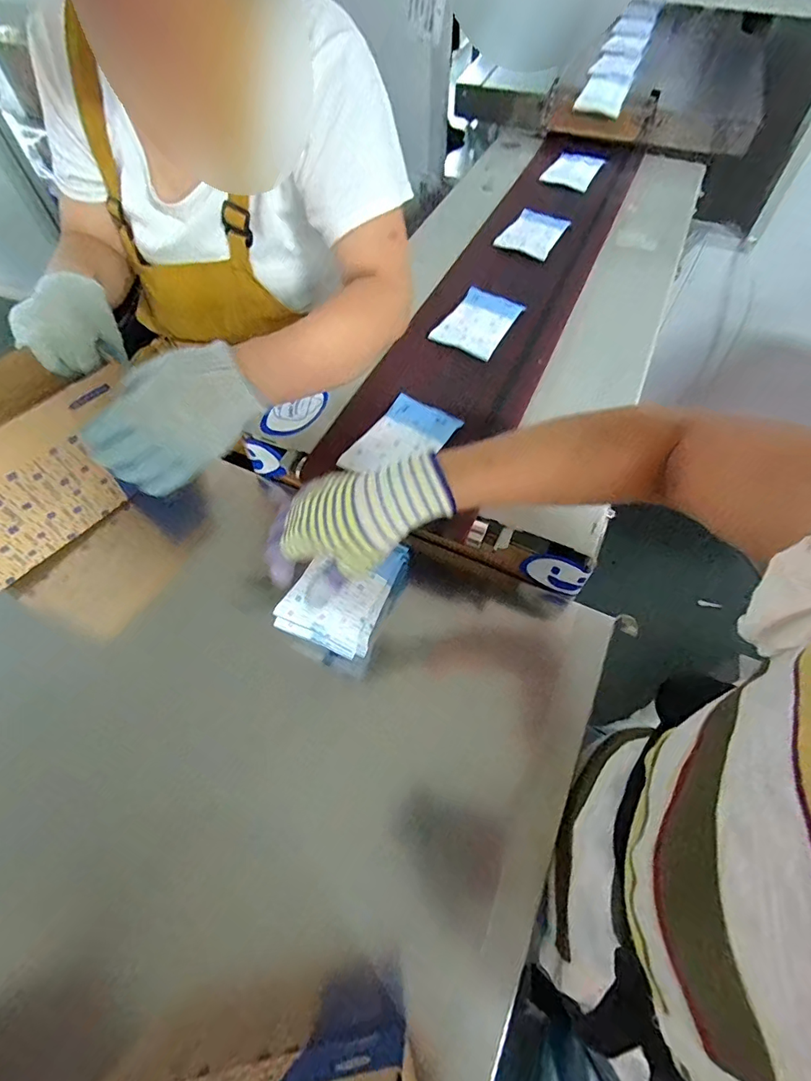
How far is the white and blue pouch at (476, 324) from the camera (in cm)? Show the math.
Edge pixels: (427, 338), (524, 307)
Real size ≈ 13.9 cm
Size in the image = √((524 − 427)² + (338 − 307)²) = 102 px
Focal length ≈ 480 px
Depth = focal length × real size / size in the image = 480 × 13.9 / 102 = 65.4 cm
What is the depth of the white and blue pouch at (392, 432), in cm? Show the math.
Edge pixels: (336, 467), (462, 423)
Real size ≈ 14.9 cm
Size in the image = √((462 − 336)² + (467 − 423)²) = 133 px
Depth = focal length × real size / size in the image = 480 × 14.9 / 133 = 53.8 cm
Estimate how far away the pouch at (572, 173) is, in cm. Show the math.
Edge pixels: (539, 180), (606, 162)
Real size ≈ 13.2 cm
Size in the image = √((606 − 539)² + (180 − 162)²) = 69 px
Depth = focal length × real size / size in the image = 480 × 13.2 / 69 = 91.8 cm
